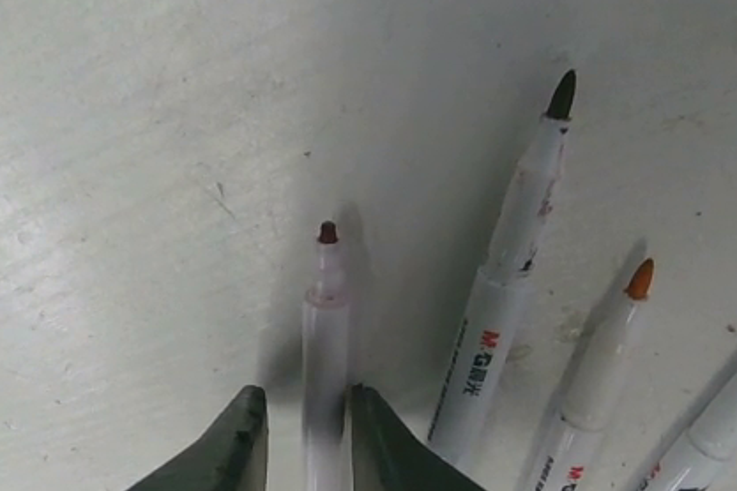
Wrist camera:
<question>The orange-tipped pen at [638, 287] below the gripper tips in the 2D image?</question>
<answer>No.</answer>
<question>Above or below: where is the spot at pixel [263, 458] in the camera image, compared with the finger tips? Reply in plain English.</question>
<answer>The spot at pixel [263, 458] appears below the finger tips in the camera image.</answer>
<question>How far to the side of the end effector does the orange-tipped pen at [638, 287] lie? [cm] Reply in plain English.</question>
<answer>Lining my fingers up with the orange-tipped pen at [638, 287] takes a sideways move of 5.8 cm right.</answer>
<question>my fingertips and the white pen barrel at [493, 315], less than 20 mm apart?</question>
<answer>No</answer>
